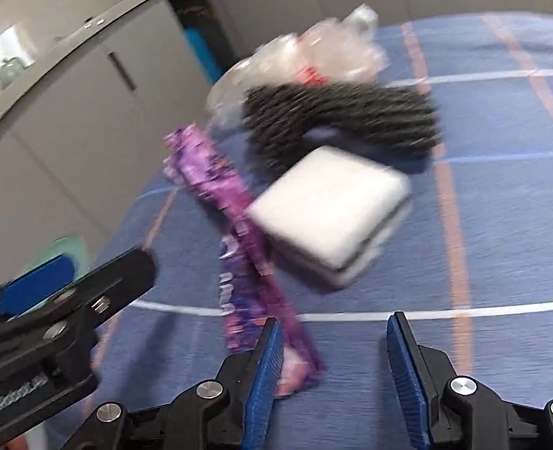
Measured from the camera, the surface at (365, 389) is 11.7 centimetres away.
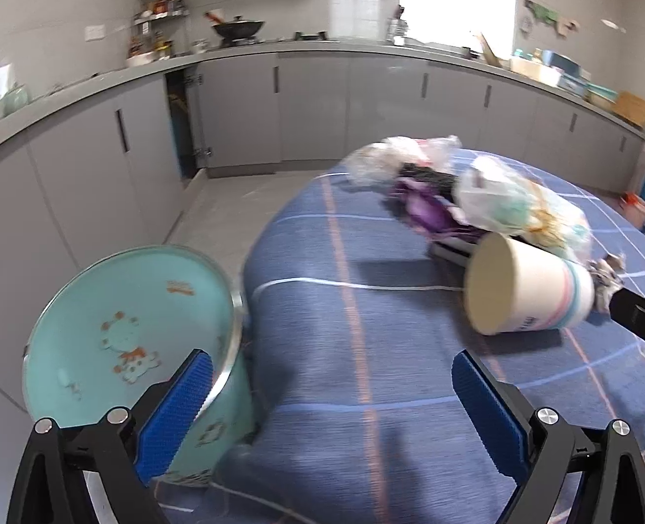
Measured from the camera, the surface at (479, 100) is 146.7 centimetres away.
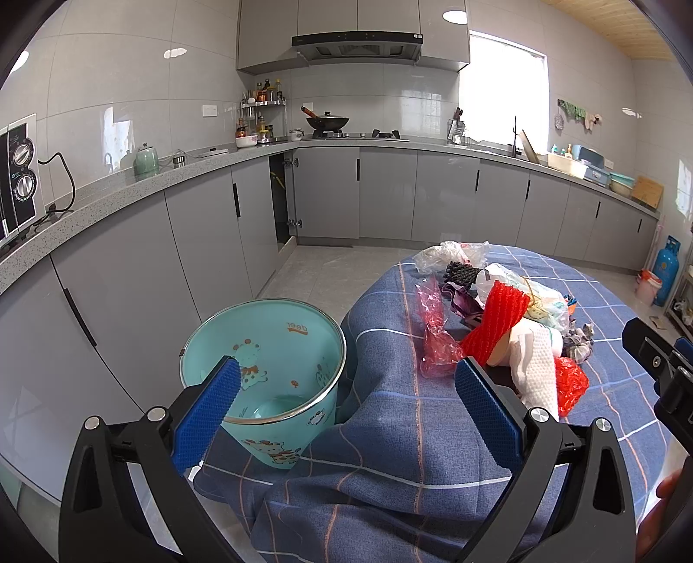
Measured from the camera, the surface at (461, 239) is 180.7 centimetres away.
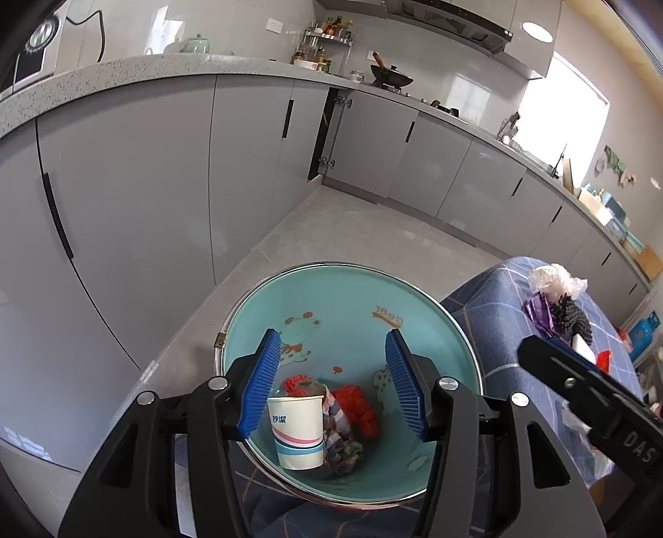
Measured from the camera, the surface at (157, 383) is 56.1 centimetres away.
